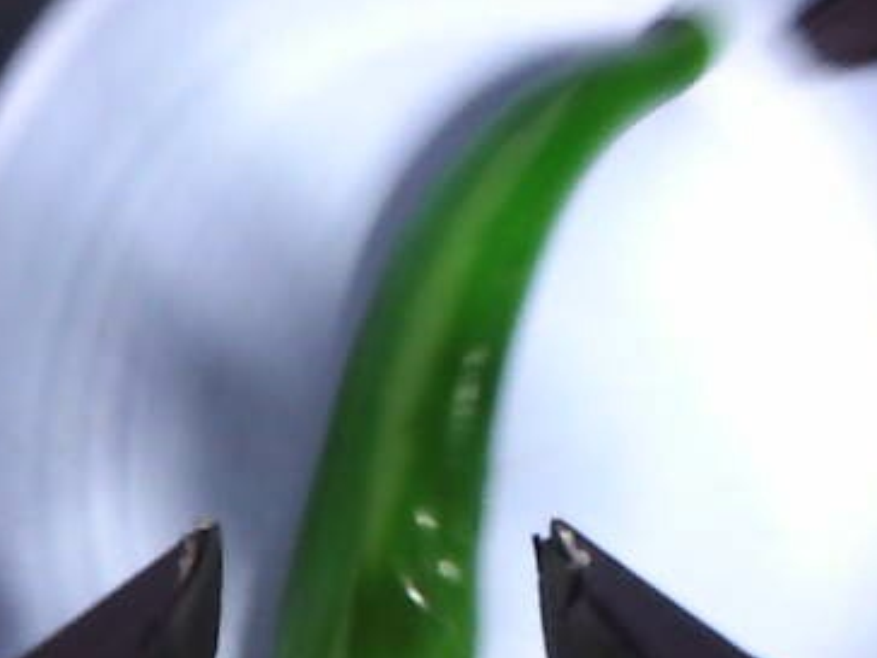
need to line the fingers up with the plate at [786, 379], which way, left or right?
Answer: right
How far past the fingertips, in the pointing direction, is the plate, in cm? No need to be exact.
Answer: 9 centimetres
